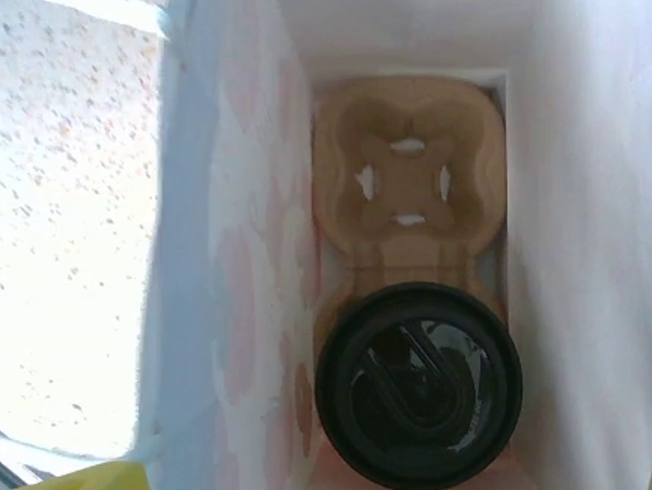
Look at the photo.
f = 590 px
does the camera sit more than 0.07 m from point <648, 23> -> yes
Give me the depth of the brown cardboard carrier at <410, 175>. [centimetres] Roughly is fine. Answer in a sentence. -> The distance from the camera to the brown cardboard carrier at <410, 175> is 36 cm.
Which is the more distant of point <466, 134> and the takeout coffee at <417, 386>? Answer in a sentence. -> As for point <466, 134> and the takeout coffee at <417, 386>, the farther away is point <466, 134>.
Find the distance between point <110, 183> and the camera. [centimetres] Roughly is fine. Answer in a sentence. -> Point <110, 183> has a depth from the camera of 39 cm.
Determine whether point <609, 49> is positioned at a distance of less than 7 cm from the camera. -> no
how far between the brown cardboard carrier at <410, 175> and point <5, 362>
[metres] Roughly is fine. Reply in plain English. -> Straight-line distance, the brown cardboard carrier at <410, 175> to point <5, 362>: 0.28 m.
